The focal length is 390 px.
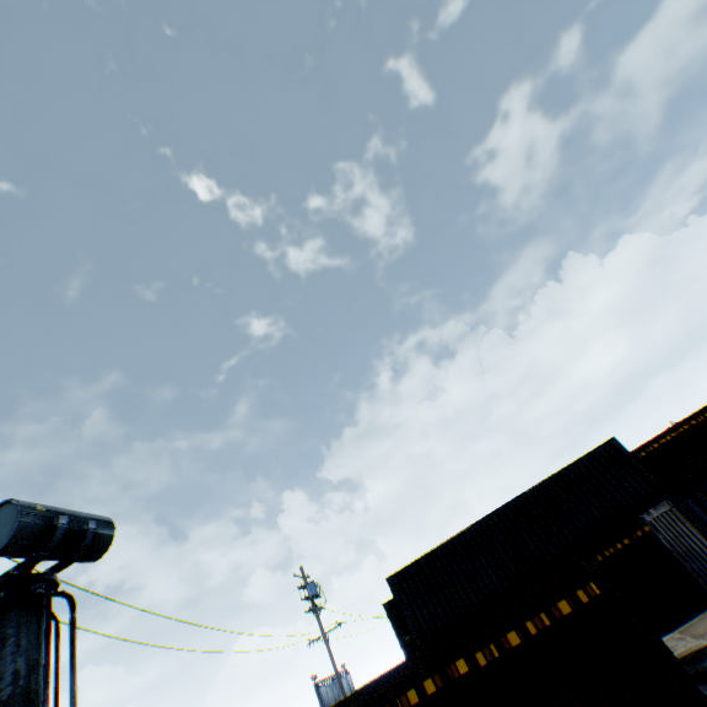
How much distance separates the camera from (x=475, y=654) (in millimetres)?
5900

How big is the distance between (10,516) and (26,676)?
2.23m

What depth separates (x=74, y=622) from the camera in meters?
6.40

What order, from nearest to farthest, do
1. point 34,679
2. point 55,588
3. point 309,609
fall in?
point 34,679 < point 55,588 < point 309,609

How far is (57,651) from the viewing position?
6.74m

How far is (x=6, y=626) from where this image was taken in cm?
575

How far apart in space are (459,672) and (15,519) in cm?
713

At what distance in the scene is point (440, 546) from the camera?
17.8 metres

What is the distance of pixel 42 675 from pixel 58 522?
209 centimetres

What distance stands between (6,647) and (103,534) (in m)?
1.82

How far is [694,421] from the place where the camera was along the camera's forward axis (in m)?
23.6

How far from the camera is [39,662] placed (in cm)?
579

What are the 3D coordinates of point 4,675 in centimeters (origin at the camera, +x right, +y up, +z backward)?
(-478, -442, -539)

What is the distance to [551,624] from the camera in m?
5.78

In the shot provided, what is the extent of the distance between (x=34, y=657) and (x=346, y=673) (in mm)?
66668

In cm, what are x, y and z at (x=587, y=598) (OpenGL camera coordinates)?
(350, -366, -580)

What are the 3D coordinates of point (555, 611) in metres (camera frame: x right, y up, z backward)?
(3.05, -3.90, -5.85)

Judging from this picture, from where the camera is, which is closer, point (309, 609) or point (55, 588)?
point (55, 588)

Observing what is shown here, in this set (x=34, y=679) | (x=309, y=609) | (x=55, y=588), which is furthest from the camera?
(x=309, y=609)

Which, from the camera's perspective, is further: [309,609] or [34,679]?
[309,609]

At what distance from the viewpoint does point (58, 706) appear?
628 centimetres

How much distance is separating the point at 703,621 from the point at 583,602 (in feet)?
33.2
